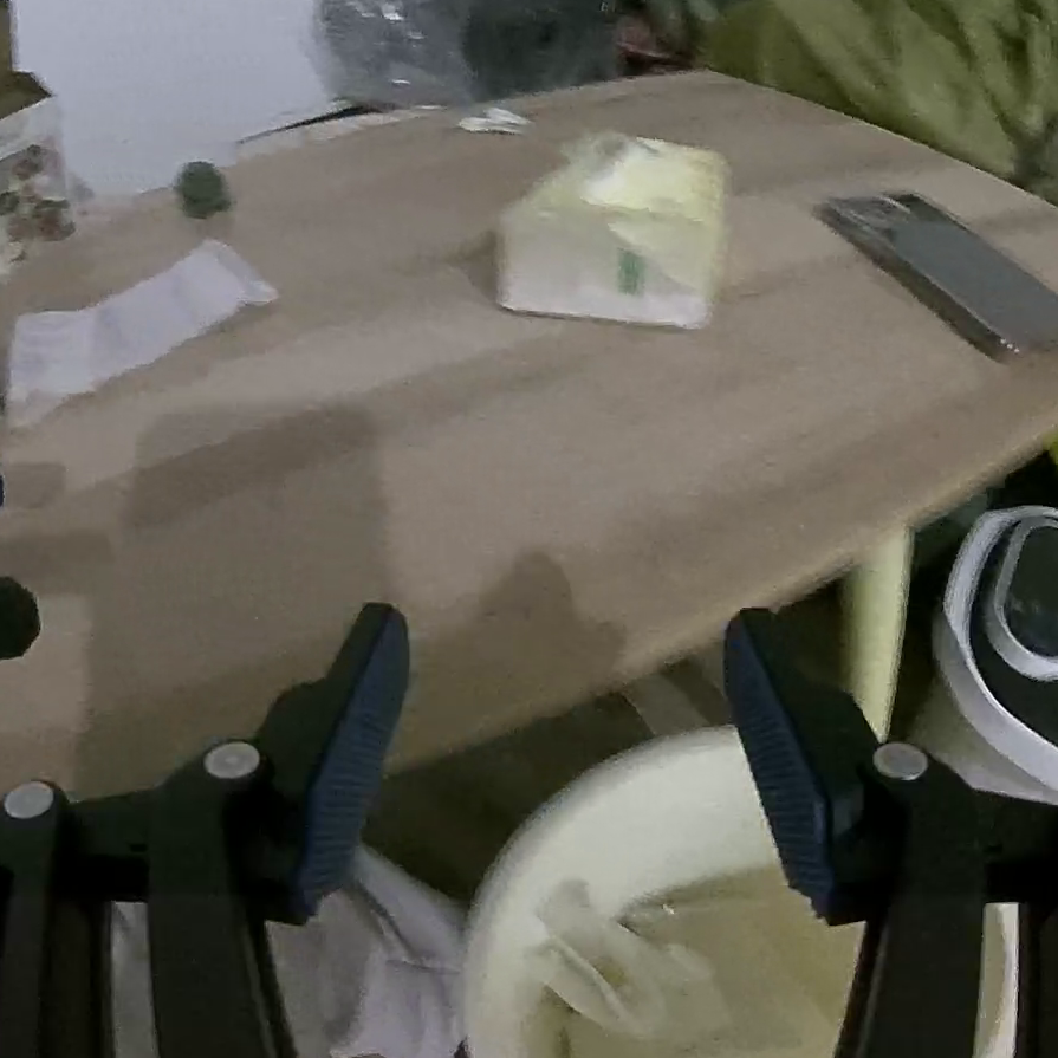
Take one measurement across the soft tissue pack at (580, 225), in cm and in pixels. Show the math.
True size ~ 9.8 cm
Opposite edges: (500, 218), (727, 238)
Apparent size = sqrt((727 - 500)**2 + (238 - 218)**2) = 228 px
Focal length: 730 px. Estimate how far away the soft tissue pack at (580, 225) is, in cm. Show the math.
Depth = focal length * true size / apparent size = 730 * 9.8 / 228 = 31.4 cm
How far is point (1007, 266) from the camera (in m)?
0.330
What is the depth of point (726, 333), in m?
0.307
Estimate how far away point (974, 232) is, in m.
0.363
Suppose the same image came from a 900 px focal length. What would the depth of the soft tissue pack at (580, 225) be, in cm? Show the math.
Depth = focal length * true size / apparent size = 900 * 9.8 / 228 = 38.7 cm
